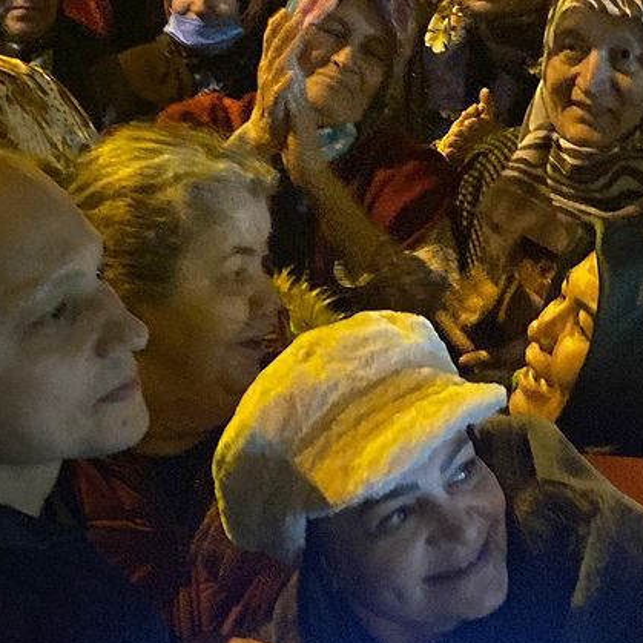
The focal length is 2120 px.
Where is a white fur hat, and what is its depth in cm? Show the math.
Position in the image: (336, 427)
Edge pixels: (221, 513), (445, 350)
Size in the image = √((445 - 221)² + (513 - 350)²) = 277 px
True size ≈ 20.2 cm
Depth = focal length × true size / size in the image = 2120 × 20.2 / 277 = 154.6 cm
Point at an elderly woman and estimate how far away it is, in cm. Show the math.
Position in the image: (189, 349)
Edge pixels: (174, 633), (189, 129)
Size in the image = √((189 - 174)² + (633 - 129)²) = 504 px
True size ≈ 45.7 cm
Depth = focal length × true size / size in the image = 2120 × 45.7 / 504 = 192.2 cm
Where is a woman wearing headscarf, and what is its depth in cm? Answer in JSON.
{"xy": [597, 157], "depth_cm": 238.3}
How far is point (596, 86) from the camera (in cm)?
238.6
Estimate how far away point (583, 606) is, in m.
1.58
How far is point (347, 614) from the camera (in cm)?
161.8
